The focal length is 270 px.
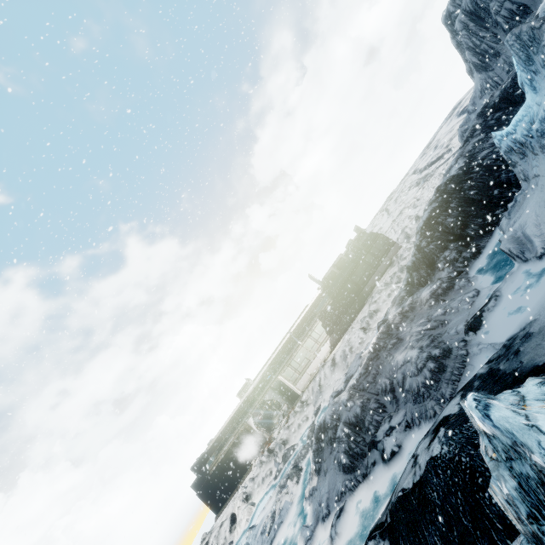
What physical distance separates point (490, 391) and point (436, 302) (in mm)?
7148

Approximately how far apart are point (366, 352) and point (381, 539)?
8.26m

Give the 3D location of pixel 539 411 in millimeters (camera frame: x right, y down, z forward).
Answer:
(1593, 831, 1626)

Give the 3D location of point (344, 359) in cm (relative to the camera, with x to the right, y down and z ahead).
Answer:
(589, 714, 2230)

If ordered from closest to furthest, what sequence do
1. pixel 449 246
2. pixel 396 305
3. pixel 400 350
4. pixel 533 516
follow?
pixel 533 516 → pixel 400 350 → pixel 449 246 → pixel 396 305

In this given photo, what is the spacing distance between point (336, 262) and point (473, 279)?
62.9 ft

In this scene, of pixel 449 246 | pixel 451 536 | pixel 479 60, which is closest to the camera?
pixel 451 536

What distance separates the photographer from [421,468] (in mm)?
5645

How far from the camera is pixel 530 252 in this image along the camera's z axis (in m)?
8.88

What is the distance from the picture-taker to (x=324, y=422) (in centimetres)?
1300

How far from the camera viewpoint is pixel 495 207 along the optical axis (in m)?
13.7

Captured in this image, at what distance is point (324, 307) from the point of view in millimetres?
28766

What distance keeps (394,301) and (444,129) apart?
52.3 metres

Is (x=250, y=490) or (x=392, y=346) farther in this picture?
(x=250, y=490)

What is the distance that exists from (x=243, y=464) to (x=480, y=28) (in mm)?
44768

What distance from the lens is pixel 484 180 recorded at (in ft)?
49.7

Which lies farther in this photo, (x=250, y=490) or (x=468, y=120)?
(x=468, y=120)

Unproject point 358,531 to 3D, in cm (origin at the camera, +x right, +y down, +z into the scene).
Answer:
(267, 800, 841)

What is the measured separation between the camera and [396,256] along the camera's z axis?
27750 mm

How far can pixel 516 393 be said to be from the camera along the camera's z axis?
1882 millimetres

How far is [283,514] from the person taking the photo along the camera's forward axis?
45.8 feet

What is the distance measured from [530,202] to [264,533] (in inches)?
768

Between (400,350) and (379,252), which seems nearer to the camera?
(400,350)
